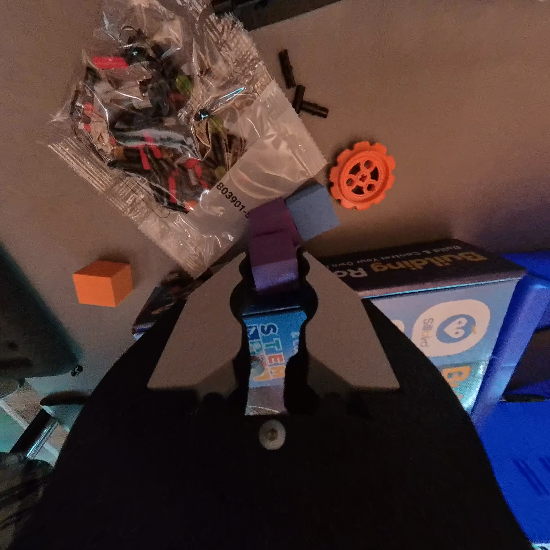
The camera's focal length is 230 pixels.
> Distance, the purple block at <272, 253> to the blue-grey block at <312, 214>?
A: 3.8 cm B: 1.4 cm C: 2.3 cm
A
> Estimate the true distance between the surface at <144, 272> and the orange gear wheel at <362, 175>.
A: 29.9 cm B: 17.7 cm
B
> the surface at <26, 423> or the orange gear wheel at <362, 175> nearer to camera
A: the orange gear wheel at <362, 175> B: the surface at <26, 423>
A
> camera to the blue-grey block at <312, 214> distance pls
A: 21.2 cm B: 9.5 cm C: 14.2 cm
C
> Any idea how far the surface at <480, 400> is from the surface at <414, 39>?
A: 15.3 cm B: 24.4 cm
B
